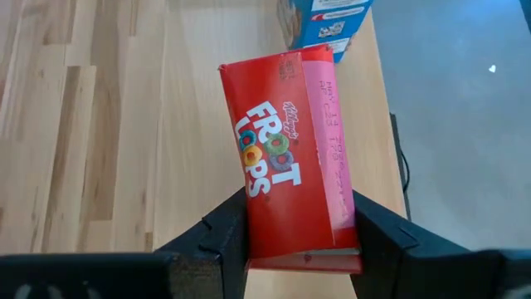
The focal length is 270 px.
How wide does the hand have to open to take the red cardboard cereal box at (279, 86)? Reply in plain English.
Probably around 0.032 m.
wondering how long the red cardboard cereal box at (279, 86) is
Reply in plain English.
I'd guess 0.070 m.
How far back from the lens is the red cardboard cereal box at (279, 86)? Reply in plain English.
Maybe 0.089 m.
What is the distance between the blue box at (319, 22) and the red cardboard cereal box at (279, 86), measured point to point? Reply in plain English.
About 0.110 m.
